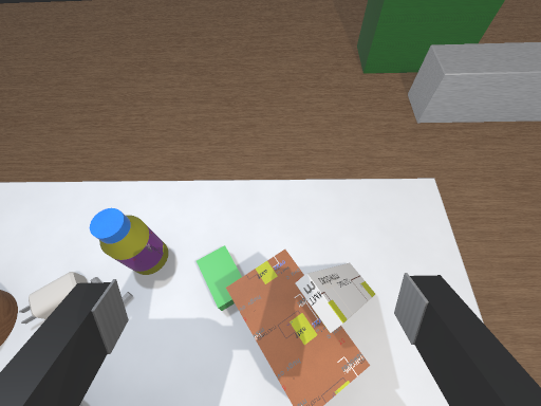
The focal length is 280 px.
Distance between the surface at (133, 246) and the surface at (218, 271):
0.09m
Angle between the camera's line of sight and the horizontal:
60°
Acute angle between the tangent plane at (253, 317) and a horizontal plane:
0°
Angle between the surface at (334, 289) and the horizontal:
55°
